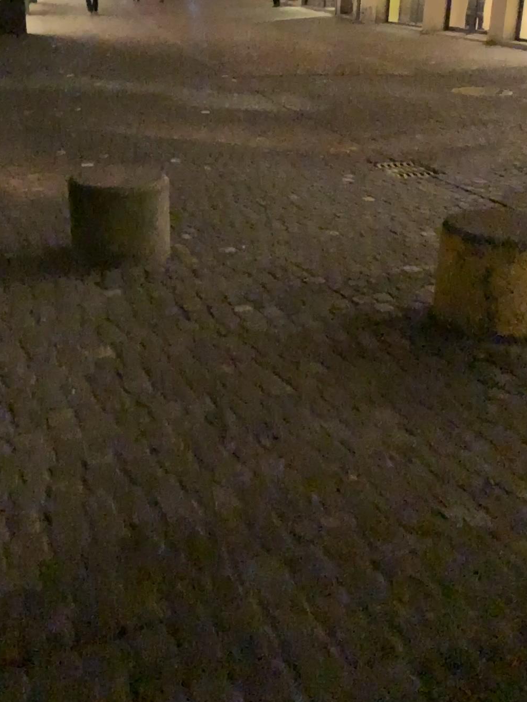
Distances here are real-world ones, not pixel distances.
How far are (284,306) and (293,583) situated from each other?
1.75 metres

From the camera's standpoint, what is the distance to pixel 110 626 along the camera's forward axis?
1.82 metres

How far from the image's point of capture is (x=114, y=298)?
357 cm

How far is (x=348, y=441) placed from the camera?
256cm

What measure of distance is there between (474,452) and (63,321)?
1.68m

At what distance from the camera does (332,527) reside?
214 centimetres

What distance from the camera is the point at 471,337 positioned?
3.32m

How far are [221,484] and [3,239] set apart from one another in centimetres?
254

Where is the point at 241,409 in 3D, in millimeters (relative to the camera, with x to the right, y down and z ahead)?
(-71, 185, 2718)

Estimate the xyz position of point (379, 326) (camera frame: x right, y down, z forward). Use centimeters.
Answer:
(47, -10, 341)

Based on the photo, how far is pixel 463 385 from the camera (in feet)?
9.69

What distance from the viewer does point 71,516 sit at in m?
2.17

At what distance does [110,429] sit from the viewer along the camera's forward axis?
2.58 metres

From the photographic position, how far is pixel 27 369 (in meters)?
2.94

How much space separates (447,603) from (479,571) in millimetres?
150

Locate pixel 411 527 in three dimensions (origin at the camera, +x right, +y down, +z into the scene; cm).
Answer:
(37, 44, 217)
